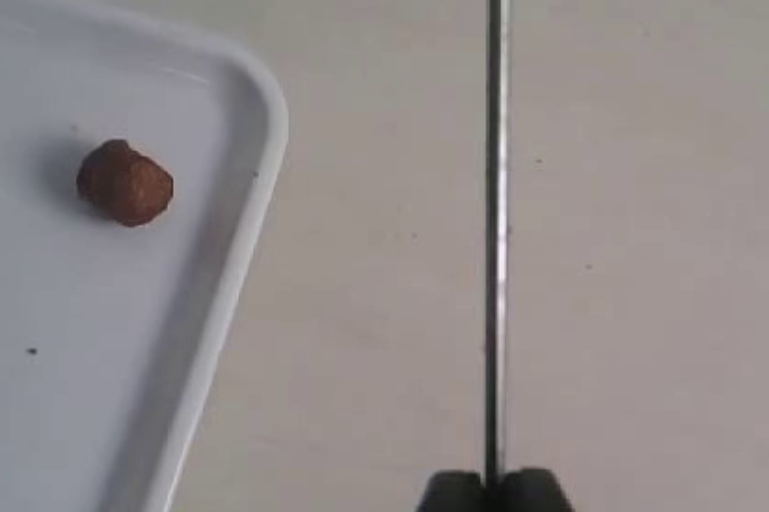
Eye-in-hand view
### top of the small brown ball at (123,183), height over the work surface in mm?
23 mm

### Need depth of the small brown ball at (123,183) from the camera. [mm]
260 mm

